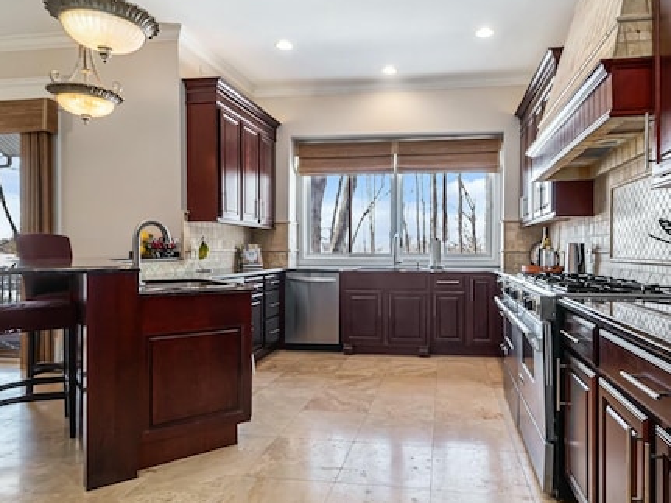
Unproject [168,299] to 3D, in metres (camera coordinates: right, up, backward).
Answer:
(-0.82, -0.24, -2.46)

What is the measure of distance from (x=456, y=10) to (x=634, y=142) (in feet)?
6.06

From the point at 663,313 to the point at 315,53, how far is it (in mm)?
3984

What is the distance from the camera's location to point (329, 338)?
16.6 ft

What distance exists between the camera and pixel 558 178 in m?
3.50

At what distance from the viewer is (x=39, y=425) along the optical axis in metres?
3.10

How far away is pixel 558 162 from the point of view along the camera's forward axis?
2.95 m

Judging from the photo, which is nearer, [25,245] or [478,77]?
[25,245]

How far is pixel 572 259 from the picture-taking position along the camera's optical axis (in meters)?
3.54

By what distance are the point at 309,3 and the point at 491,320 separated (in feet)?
10.7

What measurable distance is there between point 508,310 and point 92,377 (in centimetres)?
232

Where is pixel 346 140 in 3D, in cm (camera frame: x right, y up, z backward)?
(14, 128, -558)

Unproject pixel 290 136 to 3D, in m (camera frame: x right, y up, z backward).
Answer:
(-0.50, 1.33, -5.59)

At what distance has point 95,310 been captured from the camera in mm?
2246

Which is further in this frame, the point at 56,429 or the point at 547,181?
the point at 547,181

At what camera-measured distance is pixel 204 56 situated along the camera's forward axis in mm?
4615

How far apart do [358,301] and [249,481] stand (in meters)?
2.84

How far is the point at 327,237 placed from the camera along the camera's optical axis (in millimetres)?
5819

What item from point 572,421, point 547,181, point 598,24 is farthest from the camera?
point 547,181

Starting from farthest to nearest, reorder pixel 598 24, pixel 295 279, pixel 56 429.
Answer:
pixel 295 279
pixel 56 429
pixel 598 24

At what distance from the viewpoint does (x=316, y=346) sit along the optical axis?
16.8 ft

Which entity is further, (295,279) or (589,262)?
(295,279)

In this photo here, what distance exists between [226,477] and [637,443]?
6.00 feet
